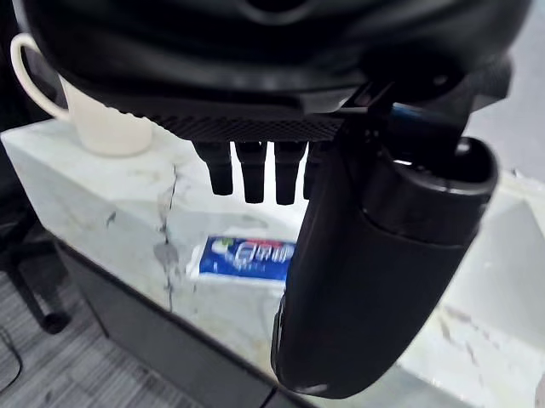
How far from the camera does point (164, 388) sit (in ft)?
2.467

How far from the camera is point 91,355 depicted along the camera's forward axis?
779 mm

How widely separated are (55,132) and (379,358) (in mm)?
404

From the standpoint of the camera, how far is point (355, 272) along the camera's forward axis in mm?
62

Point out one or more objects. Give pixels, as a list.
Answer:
- tube (246,257)

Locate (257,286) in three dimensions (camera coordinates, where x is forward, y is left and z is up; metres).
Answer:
(0.226, 0.023, -0.065)

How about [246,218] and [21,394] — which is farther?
[21,394]

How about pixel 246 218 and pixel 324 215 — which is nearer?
pixel 324 215

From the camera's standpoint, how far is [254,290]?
22.9cm

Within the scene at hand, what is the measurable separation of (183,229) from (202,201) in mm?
47

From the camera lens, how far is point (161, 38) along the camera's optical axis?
43 mm

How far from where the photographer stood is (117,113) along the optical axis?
257 mm

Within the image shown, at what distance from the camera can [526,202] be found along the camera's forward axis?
0.424 meters

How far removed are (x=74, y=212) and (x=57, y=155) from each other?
2.58 inches

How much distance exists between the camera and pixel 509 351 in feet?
0.695

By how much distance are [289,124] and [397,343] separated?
0.069 metres

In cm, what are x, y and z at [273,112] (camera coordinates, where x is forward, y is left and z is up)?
(6.1, 0.2, 2.4)
